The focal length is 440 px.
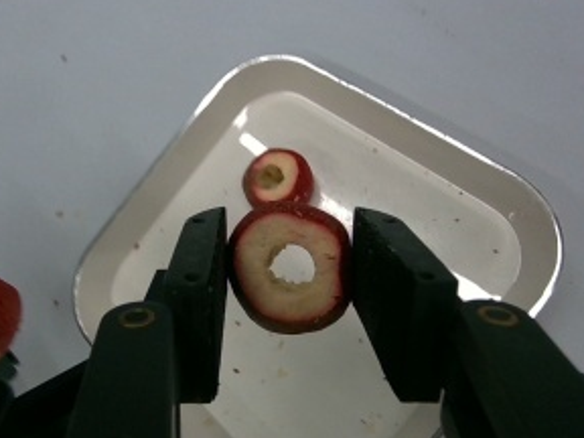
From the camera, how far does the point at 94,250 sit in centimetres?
19.1

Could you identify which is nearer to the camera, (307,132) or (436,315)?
(436,315)

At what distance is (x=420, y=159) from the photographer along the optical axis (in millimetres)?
177

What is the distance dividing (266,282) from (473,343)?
3.6cm

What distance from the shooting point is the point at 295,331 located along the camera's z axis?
85 millimetres

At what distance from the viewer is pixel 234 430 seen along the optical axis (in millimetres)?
169

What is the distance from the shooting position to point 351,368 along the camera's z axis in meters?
0.165

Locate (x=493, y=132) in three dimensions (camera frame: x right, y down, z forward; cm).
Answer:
(7.8, -3.3, 17.7)

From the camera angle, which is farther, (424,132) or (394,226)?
(424,132)

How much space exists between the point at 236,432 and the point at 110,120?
6.64 inches

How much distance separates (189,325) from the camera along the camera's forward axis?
7.0cm

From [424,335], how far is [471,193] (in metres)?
0.110

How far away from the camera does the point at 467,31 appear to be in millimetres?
191

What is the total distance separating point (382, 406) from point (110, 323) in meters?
0.122

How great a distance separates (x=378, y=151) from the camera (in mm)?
185

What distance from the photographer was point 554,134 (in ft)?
0.563

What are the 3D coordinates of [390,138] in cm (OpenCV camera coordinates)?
(3.9, -3.2, 18.1)

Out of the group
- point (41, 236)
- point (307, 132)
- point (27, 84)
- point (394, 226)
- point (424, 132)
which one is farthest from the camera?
point (27, 84)

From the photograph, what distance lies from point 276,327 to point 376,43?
159 mm

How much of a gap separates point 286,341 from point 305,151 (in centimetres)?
8.0

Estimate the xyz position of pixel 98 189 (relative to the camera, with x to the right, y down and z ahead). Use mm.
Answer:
(-101, -15, 221)

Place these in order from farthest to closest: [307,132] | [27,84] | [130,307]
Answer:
[27,84] → [307,132] → [130,307]

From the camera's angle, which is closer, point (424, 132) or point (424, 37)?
point (424, 132)
